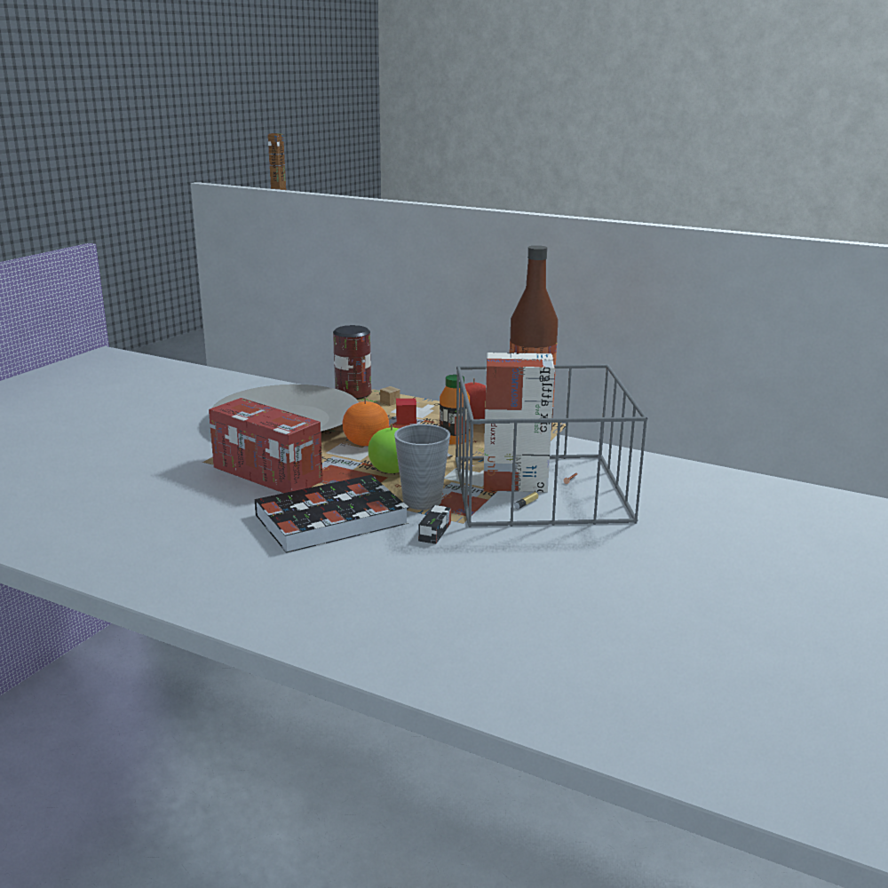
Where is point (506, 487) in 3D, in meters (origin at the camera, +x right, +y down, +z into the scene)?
(0.090, 0.063, 1.382)

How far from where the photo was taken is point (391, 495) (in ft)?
4.30

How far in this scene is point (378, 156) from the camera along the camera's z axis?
5273 mm

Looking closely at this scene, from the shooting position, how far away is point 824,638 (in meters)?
1.05

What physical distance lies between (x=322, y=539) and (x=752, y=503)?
0.60 m

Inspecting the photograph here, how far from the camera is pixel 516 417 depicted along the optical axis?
134.0cm

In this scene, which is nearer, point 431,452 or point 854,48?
point 431,452

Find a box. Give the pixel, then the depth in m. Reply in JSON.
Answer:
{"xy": [434, 524], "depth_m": 1.234}

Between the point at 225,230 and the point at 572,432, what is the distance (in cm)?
91.5

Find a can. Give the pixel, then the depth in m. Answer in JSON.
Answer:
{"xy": [352, 360], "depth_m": 1.701}

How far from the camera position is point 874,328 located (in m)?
1.61

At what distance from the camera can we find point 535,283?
1.51 metres

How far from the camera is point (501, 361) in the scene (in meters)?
1.33

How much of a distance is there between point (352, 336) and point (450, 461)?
340 millimetres

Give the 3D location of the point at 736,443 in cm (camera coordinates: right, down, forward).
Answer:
(54.3, -0.1, 179.2)

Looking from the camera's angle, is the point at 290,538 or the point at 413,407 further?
the point at 413,407

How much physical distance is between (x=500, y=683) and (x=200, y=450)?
735mm

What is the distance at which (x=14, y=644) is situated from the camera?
196.1 centimetres

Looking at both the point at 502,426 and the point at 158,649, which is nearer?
the point at 502,426
